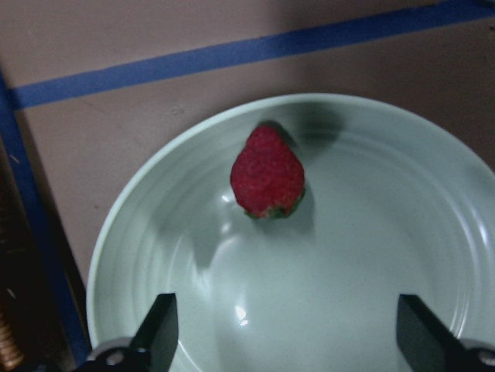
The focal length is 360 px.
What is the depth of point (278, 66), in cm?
16.1
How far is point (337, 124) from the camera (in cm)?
15.1
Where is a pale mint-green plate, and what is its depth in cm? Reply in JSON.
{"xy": [295, 294], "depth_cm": 18.0}
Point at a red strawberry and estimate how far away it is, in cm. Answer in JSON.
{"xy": [267, 176], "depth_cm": 13.8}
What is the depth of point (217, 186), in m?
0.166
